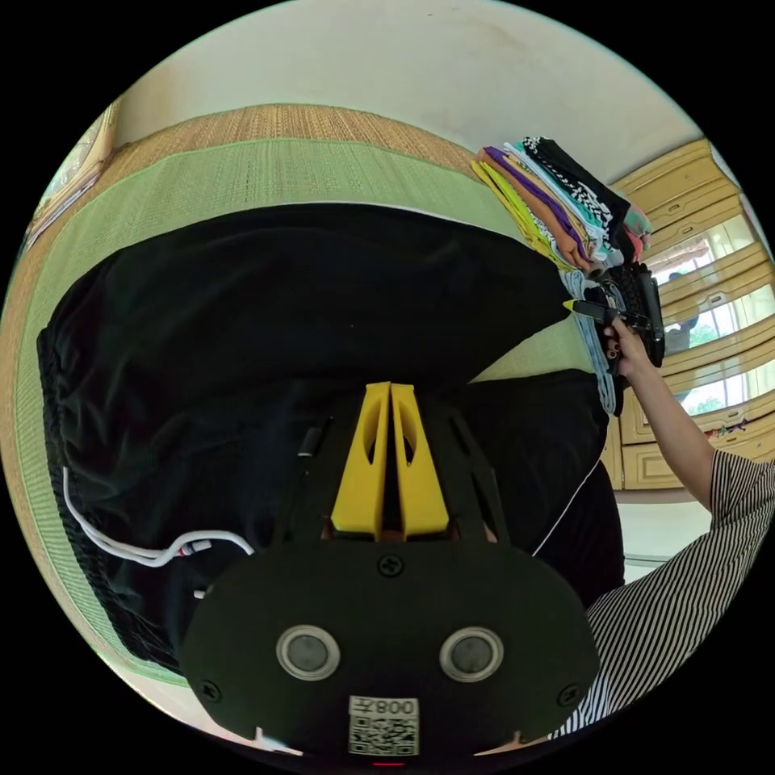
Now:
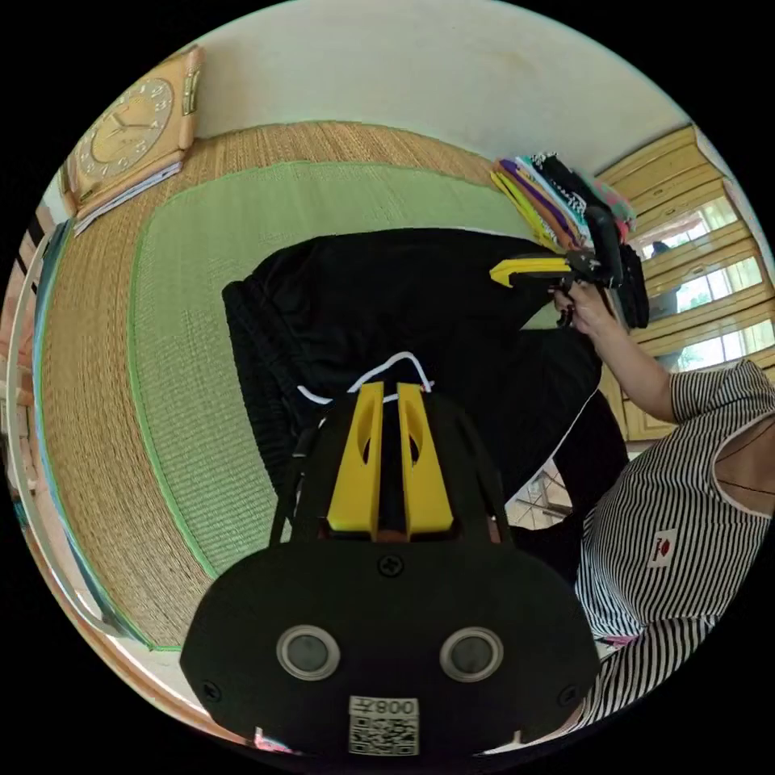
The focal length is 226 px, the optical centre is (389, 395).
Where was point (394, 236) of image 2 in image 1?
[221, 221]
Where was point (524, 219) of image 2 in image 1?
[512, 217]
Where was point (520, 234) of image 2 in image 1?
[501, 230]
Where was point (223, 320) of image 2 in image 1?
out of view
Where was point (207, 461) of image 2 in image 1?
out of view
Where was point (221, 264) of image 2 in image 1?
out of view
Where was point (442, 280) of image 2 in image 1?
[285, 285]
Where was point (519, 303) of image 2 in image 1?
[477, 326]
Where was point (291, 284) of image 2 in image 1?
[67, 328]
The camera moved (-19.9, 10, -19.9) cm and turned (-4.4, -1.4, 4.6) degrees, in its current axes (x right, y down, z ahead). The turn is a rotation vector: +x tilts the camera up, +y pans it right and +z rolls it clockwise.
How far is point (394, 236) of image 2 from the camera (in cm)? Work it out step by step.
In image 1: (221, 221)
Lens distortion: too large to triangulate
Estimated depth ≈ 34.7 cm
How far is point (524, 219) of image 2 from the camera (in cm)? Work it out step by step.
In image 1: (512, 217)
Lens distortion: too large to triangulate
Estimated depth ≈ 62.0 cm
